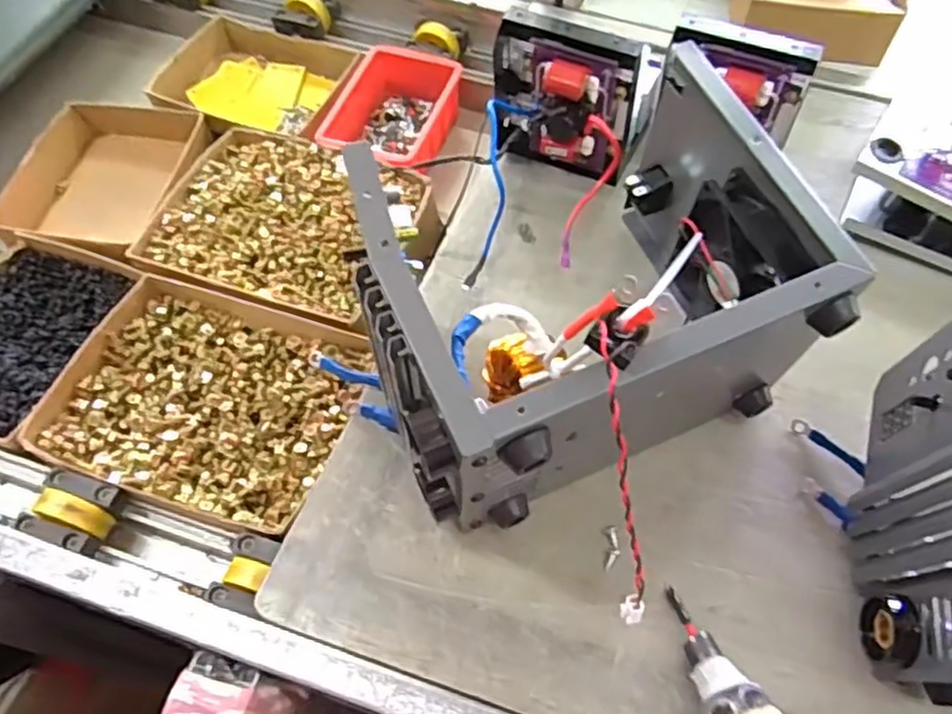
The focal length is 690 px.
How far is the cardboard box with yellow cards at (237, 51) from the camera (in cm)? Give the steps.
Opposite edges: (168, 61), (333, 102)
Physical span ≈ 17.1 cm
Span in the image = sqrt((333 - 168)^2 + (102 - 61)^2) = 170 px
Distance from the camera = focal length * physical span / span in the image = 690 * 17.1 / 170 = 69.4 cm
